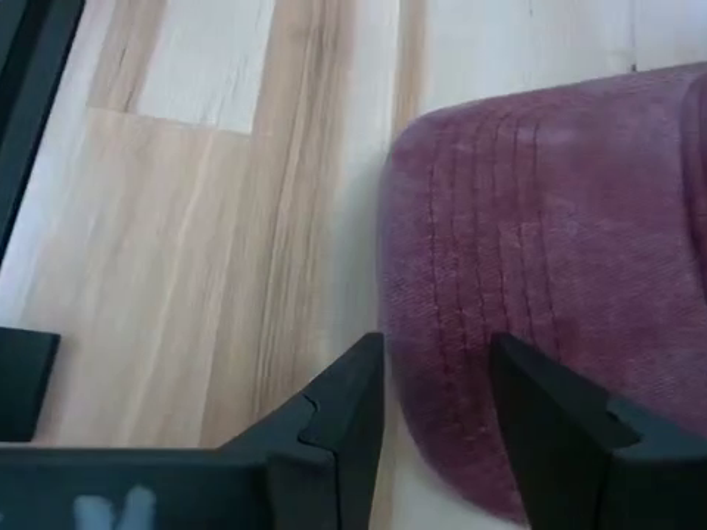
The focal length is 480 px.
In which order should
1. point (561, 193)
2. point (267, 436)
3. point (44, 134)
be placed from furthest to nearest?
point (44, 134)
point (561, 193)
point (267, 436)

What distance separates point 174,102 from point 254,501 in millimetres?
136

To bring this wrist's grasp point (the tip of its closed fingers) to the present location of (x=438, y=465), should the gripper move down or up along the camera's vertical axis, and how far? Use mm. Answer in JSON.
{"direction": "down", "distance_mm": 31}

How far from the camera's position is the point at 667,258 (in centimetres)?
10.3

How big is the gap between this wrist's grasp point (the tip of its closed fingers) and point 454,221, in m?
0.033

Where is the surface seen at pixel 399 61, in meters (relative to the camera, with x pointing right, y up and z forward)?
(0.016, 0.070, 0.164)

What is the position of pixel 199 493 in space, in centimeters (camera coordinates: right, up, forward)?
(-1.2, -1.7, 3.7)

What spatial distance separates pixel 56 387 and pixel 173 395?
2.7 centimetres

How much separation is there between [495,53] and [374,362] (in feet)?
0.450

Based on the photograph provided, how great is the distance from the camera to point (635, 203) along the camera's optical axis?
107 millimetres

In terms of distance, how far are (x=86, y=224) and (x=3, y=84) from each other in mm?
47

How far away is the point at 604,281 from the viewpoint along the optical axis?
106mm

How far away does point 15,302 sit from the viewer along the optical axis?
125 mm

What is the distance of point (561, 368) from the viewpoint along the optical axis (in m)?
0.082

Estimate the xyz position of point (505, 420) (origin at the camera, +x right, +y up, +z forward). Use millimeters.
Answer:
(30, -30, 91)

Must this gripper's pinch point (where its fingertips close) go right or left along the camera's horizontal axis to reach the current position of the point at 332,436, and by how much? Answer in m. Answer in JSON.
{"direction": "left", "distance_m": 0.022}

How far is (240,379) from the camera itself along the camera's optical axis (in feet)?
0.420

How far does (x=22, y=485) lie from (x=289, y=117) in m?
0.130

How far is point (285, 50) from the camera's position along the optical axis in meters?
0.158

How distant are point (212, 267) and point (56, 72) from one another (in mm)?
73

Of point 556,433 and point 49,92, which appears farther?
point 49,92

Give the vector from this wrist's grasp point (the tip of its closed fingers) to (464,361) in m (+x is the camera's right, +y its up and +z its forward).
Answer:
(0.007, -0.004, 0.006)

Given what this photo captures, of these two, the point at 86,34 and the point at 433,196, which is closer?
the point at 433,196

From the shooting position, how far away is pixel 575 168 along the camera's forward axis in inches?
4.49

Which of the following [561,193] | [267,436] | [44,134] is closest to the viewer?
[267,436]

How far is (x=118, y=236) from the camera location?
13.3 cm

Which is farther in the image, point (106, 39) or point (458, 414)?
point (106, 39)
